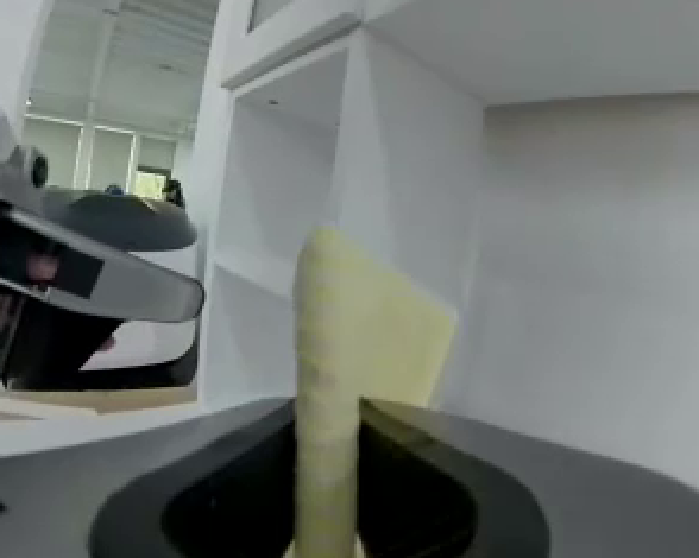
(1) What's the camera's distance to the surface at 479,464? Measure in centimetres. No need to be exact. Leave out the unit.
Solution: 7
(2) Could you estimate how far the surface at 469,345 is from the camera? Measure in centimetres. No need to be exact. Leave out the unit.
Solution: 50
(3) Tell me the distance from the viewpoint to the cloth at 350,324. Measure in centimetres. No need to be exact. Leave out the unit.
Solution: 10
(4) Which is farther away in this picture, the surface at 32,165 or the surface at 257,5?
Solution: surface at 257,5
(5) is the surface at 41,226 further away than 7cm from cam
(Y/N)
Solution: Y
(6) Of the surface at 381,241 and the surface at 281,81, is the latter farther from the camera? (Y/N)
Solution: Y
